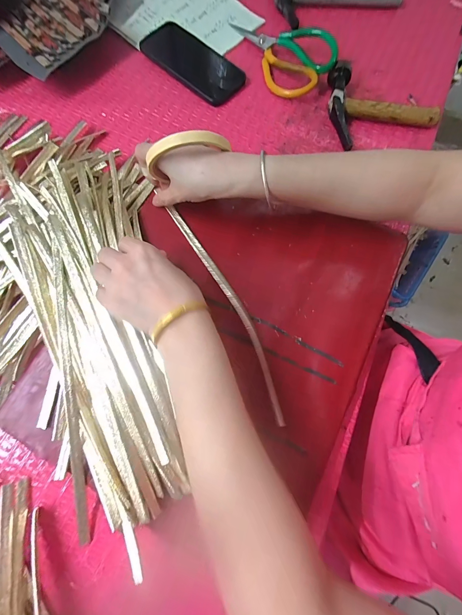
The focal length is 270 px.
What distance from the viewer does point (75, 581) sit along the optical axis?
0.248 m

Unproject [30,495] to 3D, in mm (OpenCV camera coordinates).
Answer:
(-193, 180, 264)

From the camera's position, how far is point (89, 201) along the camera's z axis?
31.3cm

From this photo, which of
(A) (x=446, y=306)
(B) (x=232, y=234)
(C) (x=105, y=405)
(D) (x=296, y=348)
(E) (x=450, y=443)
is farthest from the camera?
(A) (x=446, y=306)

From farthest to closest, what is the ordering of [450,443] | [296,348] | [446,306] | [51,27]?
[446,306]
[51,27]
[296,348]
[450,443]

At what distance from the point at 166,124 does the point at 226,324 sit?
0.312m

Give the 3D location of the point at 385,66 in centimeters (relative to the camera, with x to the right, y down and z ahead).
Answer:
(28.0, -43.9, 49.9)

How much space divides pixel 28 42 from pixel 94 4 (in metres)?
0.111

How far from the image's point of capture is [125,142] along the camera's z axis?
1.268 feet

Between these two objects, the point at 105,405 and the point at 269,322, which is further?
the point at 269,322

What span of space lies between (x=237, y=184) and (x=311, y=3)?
47.1 centimetres

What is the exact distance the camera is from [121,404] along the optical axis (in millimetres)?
253

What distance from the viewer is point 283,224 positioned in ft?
1.106

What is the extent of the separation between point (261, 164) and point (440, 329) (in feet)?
3.911

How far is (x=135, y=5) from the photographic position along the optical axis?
1.542 ft

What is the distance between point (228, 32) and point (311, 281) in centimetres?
45.9

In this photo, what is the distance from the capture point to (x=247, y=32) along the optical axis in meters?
0.445

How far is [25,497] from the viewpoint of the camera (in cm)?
26.2

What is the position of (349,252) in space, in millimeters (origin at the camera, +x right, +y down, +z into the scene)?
(142, -67, 330)

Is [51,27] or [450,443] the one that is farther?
[51,27]

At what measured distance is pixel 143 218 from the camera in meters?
0.332

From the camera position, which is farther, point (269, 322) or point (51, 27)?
point (51, 27)

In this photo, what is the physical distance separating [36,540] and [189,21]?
0.728 m
